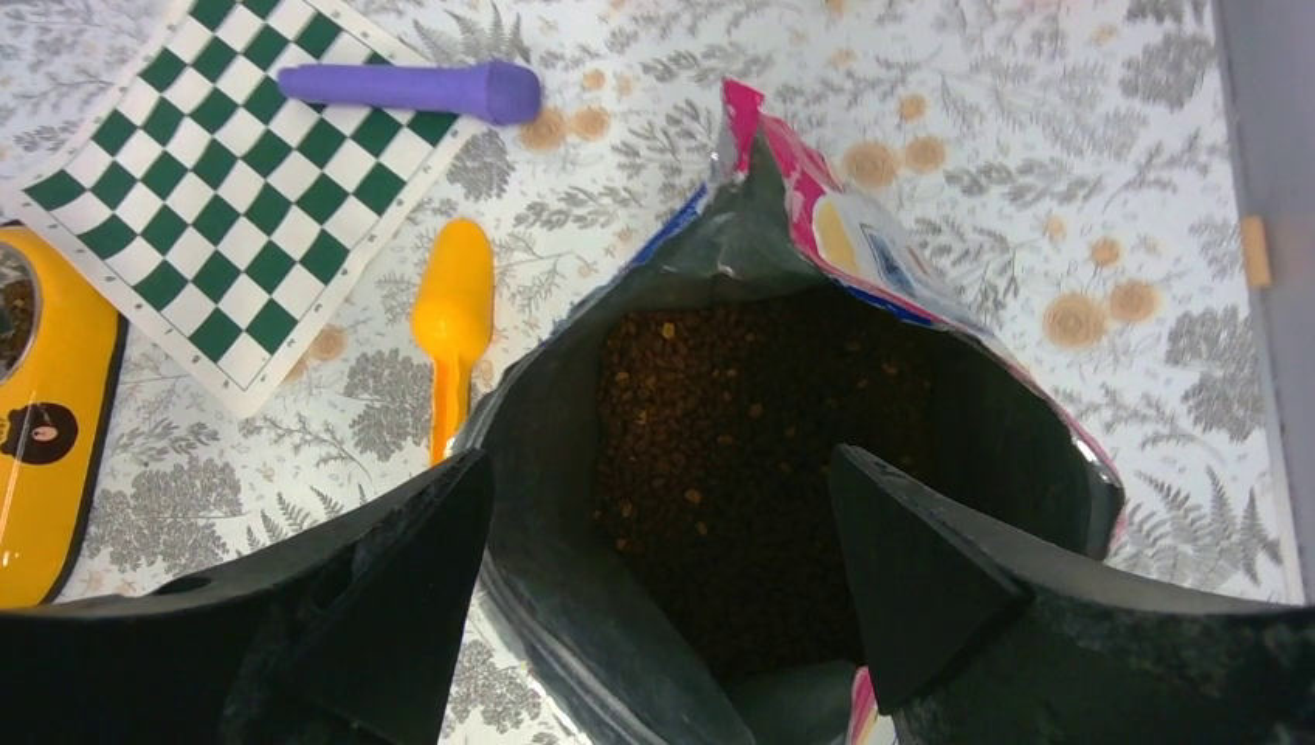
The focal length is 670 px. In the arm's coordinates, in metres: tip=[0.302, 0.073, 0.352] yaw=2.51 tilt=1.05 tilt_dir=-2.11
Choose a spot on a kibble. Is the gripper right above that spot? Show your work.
Kibble: pixel (765, 388)
Spot straight below the gripper: (730, 481)
Gap right in the picture ≈ 0.020 m
Gap up in the picture ≈ 0.049 m
Picture right, in the arm's axes = (cos(yaw), sin(yaw)) = (cos(2.51), sin(2.51)) = (-0.807, 0.590)
Picture up, in the arm's axes = (-sin(yaw), cos(yaw)) = (-0.590, -0.807)
Move = gap right · picture right + gap up · picture up = 0.020 · (-0.807, 0.590) + 0.049 · (-0.590, -0.807) = (-0.045, -0.028) m
Target = tip + move = (0.302, 0.073) + (-0.045, -0.028) = (0.257, 0.045) m
Distance to move = √((-0.045)² + (-0.028)²) = 0.053 m
Lined up (within 0.02 m)? 0.053 ≥ 0.02, so no
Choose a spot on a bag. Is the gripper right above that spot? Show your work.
Bag: pixel (554, 604)
Spot straight below the gripper: (730, 481)
Gap right in the picture ≈ -0.044 m
Gap up in the picture ≈ -0.041 m
Picture right, in the arm's axes = (cos(yaw), sin(yaw)) = (cos(2.51), sin(2.51)) = (-0.807, 0.590)
Picture up, in the arm's axes = (-sin(yaw), cos(yaw)) = (-0.590, -0.807)
Move = gap right · picture right + gap up · picture up = -0.044 · (-0.807, 0.590) + (-0.041) · (-0.590, -0.807) = (0.060, 0.007) m
Target = tip + move = (0.302, 0.073) + (0.060, 0.007) = (0.362, 0.080) m
Distance to move = √(0.060² + 0.007²) = 0.060 m
Lined up (within 0.02 m)? 0.060 ≥ 0.02, so no
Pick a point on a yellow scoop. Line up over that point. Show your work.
Yellow scoop: pixel (453, 301)
Spot straight below the gripper: (730, 481)
Gap right in the picture ≈ -0.211 m
Gap up in the picture ≈ 0.136 m
Picture right, in the arm's axes = (cos(yaw), sin(yaw)) = (cos(2.51), sin(2.51)) = (-0.807, 0.590)
Picture up, in the arm's axes = (-sin(yaw), cos(yaw)) = (-0.590, -0.807)
Move = gap right · picture right + gap up · picture up = -0.211 · (-0.807, 0.590) + 0.136 · (-0.590, -0.807) = (0.090, -0.234) m
Target = tip + move = (0.302, 0.073) + (0.090, -0.234) = (0.392, -0.161) m
Distance to move = √(0.090² + (-0.234)²) = 0.251 m
Lined up before moving (within 0.02 m)? 0.251 ≥ 0.02, so no
